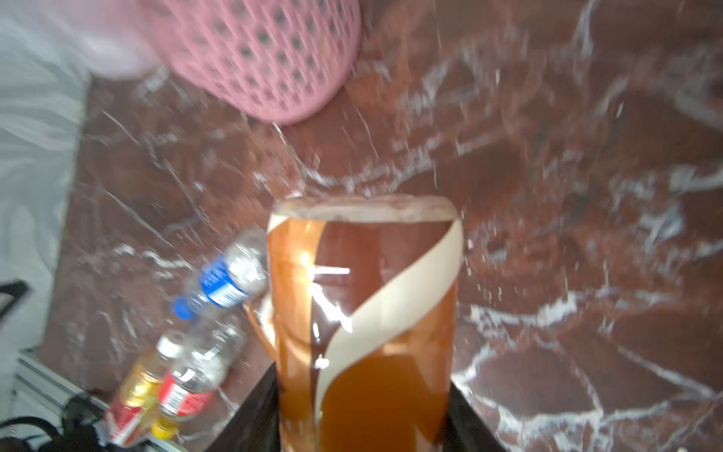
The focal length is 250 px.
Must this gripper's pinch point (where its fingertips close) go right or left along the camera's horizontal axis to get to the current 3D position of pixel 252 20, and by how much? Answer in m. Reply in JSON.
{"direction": "left", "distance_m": 0.075}

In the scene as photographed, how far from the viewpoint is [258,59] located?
0.22m

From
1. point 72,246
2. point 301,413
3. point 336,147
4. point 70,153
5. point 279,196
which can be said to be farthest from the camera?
point 70,153

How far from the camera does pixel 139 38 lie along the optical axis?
171 mm

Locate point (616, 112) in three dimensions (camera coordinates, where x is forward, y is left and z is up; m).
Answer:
(0.217, -0.226, 0.093)

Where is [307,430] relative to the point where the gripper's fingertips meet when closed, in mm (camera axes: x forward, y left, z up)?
(-26, 11, 0)

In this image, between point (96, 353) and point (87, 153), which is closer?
point (96, 353)

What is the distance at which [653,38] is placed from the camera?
21.3cm

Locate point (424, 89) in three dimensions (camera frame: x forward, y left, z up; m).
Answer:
(0.277, -0.079, 0.142)

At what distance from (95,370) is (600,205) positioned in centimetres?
73.1

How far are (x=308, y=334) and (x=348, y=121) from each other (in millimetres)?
284

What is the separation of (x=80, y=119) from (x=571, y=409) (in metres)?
0.89

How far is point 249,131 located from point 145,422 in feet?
1.24

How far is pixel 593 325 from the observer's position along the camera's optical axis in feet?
0.69

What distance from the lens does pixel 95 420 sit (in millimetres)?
399

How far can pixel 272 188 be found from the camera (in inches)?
13.28

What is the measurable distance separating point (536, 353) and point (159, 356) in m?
0.43

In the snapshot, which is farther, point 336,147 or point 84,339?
point 84,339

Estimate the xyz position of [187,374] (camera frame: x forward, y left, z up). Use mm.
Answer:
(284, 183, -153)

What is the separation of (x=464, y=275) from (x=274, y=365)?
0.686ft

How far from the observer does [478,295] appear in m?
0.24

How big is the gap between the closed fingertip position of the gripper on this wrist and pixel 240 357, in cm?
29.8

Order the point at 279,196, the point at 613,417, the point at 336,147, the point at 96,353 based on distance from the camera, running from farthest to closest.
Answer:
1. the point at 96,353
2. the point at 279,196
3. the point at 336,147
4. the point at 613,417

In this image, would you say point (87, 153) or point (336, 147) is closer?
point (336, 147)

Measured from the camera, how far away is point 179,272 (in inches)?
15.16

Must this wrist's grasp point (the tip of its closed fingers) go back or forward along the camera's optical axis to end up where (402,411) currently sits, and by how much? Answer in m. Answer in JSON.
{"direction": "back", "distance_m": 0.032}

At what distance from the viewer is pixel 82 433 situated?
14.88 inches
